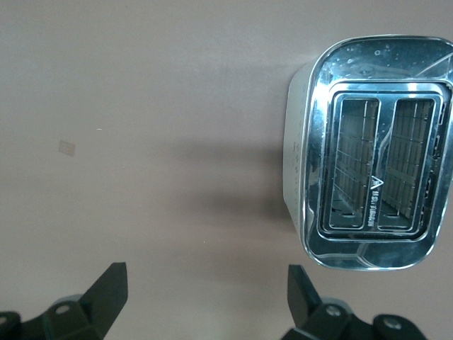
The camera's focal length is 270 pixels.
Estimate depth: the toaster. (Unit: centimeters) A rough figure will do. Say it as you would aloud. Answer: twenty-eight centimetres
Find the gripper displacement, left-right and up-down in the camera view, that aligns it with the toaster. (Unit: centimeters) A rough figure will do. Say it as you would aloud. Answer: right sixteen centimetres; up six centimetres
